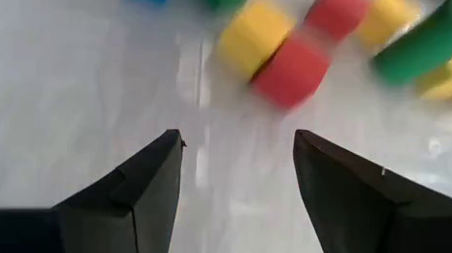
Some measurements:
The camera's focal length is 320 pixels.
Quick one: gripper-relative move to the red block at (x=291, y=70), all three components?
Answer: 0.037 metres to the right, 0.008 metres up and 0.069 metres forward
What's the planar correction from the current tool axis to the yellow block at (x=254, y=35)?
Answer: 0.017 metres to the right and 0.026 metres up
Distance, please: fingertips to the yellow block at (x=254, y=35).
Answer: 0.083 metres
